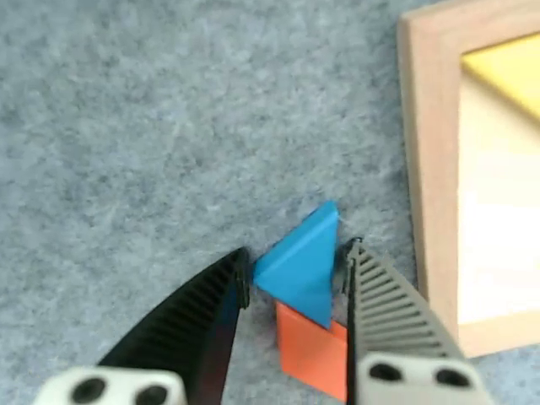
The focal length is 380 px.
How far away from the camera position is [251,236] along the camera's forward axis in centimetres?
11.5

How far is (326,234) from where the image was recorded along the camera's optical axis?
0.10 meters

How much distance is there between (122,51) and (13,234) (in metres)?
0.06

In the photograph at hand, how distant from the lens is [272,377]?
0.502 feet

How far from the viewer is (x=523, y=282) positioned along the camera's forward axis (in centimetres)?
12.9

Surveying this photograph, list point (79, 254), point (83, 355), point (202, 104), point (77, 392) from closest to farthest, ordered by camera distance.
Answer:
point (77, 392)
point (202, 104)
point (79, 254)
point (83, 355)

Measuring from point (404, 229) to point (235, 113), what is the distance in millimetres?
62

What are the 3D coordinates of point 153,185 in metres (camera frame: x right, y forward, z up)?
(-0.031, 0.103, 0.005)

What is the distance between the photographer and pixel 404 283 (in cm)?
10.0

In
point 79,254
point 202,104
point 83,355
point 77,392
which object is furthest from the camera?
point 83,355

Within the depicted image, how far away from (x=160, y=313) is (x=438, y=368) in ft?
0.21

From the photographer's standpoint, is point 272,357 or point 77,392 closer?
point 77,392

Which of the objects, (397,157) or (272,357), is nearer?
(397,157)

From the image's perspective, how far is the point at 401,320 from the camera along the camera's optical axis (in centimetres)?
8.8

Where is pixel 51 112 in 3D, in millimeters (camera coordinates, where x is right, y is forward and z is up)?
(-51, 90, 21)

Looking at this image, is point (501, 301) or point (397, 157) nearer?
point (397, 157)

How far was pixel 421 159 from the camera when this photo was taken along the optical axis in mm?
93

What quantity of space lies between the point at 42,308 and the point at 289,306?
0.267ft

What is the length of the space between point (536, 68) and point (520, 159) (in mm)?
28

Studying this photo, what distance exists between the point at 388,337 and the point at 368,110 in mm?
53

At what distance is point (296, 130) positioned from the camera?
97mm

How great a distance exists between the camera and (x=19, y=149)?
95 millimetres

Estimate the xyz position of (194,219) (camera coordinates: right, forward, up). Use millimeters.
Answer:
(-22, 110, -5)
